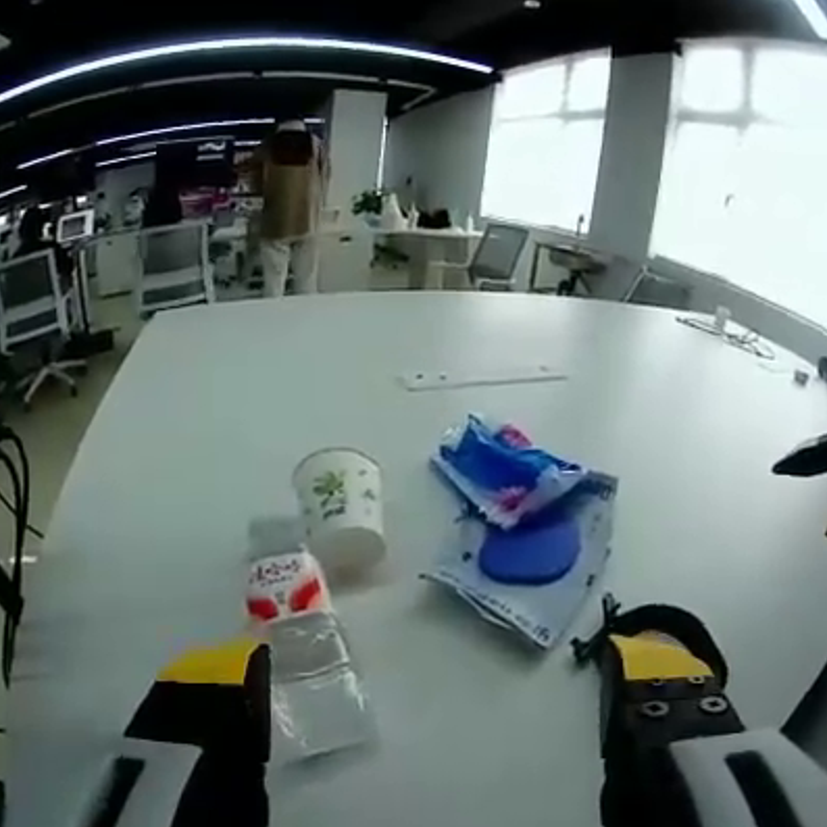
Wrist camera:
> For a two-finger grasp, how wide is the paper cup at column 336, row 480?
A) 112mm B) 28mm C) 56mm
C
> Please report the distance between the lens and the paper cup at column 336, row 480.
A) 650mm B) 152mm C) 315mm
C
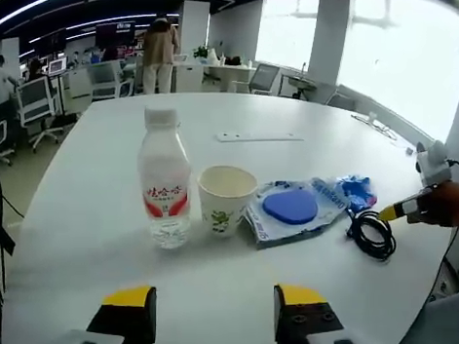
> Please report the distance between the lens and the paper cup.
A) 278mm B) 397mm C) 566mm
A
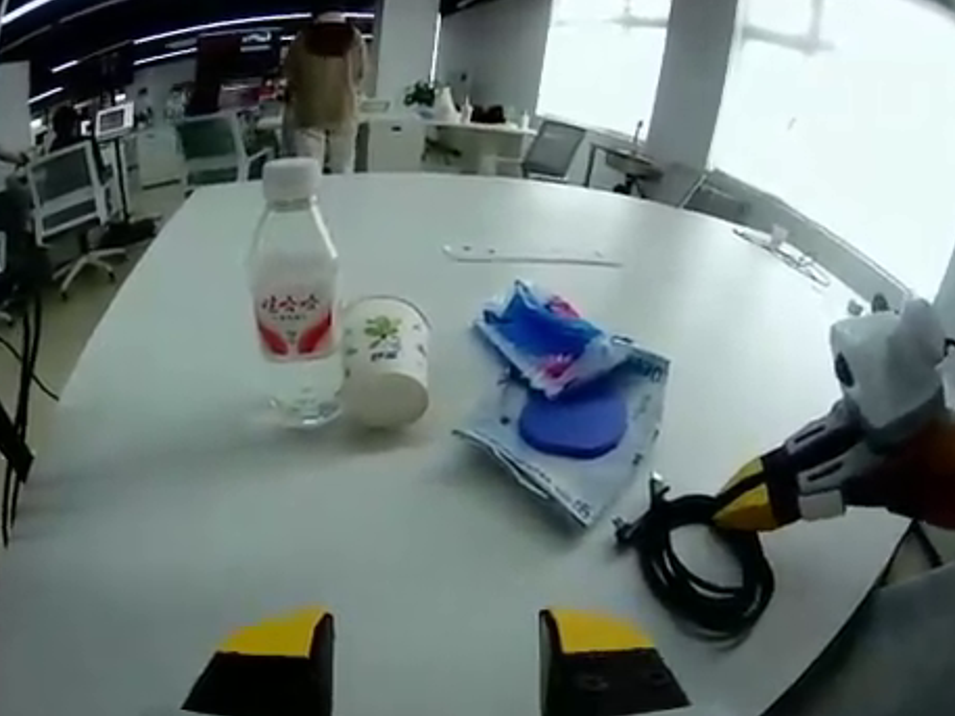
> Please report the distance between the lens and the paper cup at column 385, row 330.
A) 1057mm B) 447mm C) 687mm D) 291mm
D
